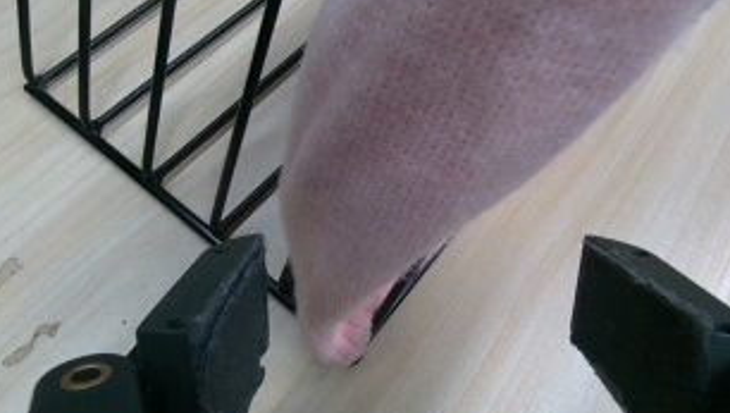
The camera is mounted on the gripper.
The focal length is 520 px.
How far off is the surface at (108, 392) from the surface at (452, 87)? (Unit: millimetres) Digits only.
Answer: 60
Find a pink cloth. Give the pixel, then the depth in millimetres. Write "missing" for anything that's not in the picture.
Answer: (444, 132), 79 mm
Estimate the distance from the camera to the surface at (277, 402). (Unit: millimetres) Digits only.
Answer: 165
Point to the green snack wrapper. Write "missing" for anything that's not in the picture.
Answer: missing
